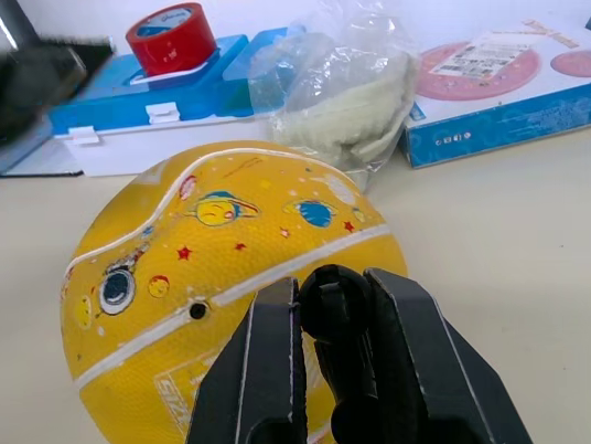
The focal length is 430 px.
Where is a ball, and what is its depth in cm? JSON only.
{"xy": [228, 219], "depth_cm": 14.5}
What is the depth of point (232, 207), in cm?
14.7
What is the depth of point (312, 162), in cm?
18.2
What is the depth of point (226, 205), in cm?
14.7
